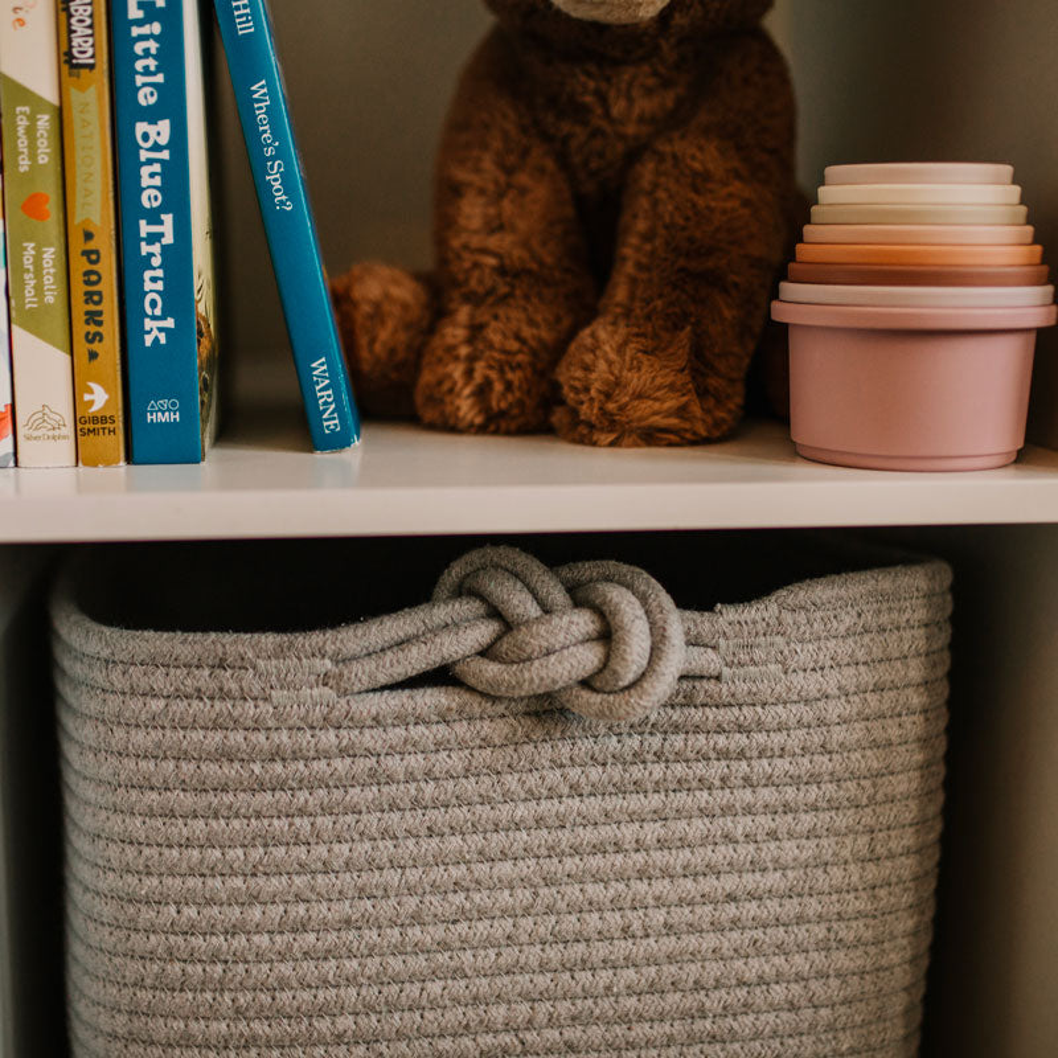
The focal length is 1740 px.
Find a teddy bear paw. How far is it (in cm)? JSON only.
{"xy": [636, 390], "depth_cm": 56.6}
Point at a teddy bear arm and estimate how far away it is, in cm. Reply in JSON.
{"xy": [691, 269], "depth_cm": 58.6}
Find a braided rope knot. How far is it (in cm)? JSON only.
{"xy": [571, 632], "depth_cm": 50.7}
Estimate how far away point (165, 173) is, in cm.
51.6
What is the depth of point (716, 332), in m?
0.582
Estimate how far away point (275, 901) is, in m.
0.523
